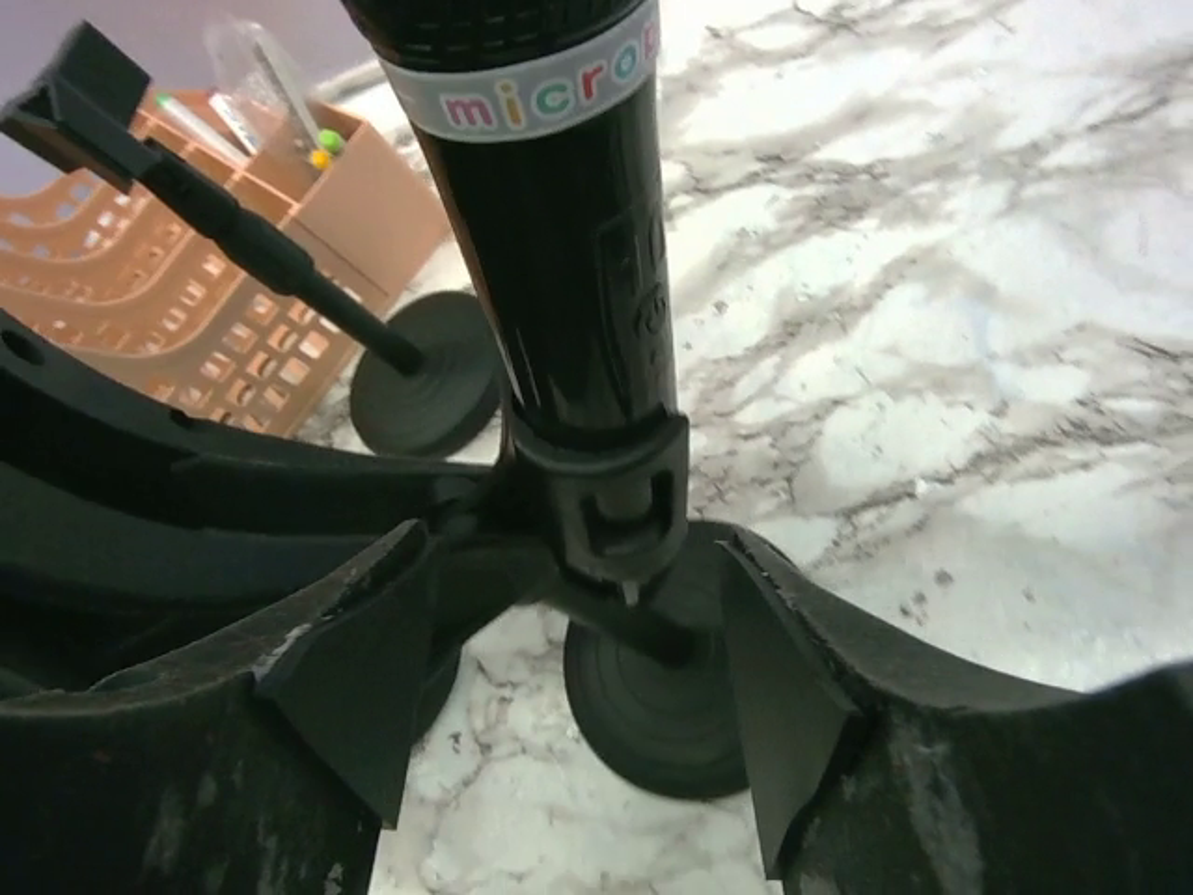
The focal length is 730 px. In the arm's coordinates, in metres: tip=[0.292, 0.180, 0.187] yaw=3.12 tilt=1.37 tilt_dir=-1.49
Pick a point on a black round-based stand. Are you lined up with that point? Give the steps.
Black round-based stand: at (429, 411)
Going straight down, the gripper lands at: (785, 682)
Gap right in the picture ≈ -0.171 m
Gap up in the picture ≈ 0.155 m
Picture right, in the arm's axes = (cos(yaw), sin(yaw)) = (cos(3.12), sin(3.12)) = (-1.000, 0.022)
Picture up, in the arm's axes = (-sin(yaw), cos(yaw)) = (-0.022, -1.000)
Move = gap right × picture right + gap up × picture up = -0.171 × (-1.000, 0.022) + 0.155 × (-0.022, -1.000) = (0.168, -0.159) m
Target = tip + move = (0.292, 0.180) + (0.168, -0.159) = (0.460, 0.021) m
Distance to move = √(0.168² + (-0.159)²) = 0.231 m
Lined up (within 0.02 m)? 0.231 ≥ 0.02, so no
